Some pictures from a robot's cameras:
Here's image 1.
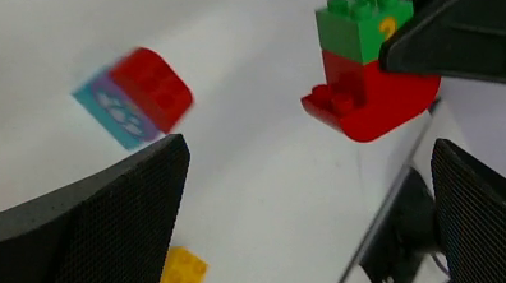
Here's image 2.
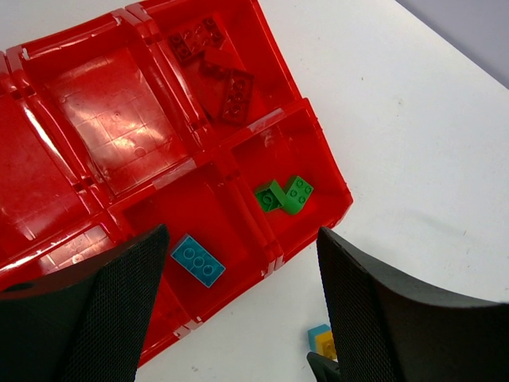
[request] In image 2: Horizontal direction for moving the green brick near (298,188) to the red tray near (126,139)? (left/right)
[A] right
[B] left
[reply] B
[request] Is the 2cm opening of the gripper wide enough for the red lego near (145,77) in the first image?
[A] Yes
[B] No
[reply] B
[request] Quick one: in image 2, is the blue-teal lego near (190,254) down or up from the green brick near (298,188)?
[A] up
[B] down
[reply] B
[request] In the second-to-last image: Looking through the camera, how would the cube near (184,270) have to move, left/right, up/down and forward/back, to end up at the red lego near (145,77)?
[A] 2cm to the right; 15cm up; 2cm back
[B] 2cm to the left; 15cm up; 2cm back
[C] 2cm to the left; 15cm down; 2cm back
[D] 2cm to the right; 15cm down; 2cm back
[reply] B
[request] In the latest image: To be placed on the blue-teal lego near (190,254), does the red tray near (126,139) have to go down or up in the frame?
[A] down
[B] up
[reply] A
